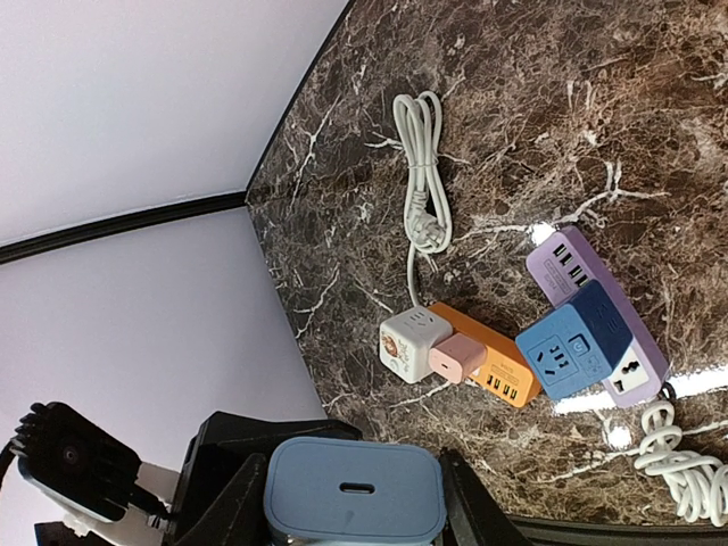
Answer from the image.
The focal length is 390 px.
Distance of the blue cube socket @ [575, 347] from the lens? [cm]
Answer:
22.8 cm
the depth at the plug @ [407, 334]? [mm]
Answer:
381 mm
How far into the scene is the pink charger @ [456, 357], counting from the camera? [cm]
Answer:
35.6 cm
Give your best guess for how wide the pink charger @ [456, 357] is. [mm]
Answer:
51 mm
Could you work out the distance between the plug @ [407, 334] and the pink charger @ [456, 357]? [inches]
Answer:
2.1 in
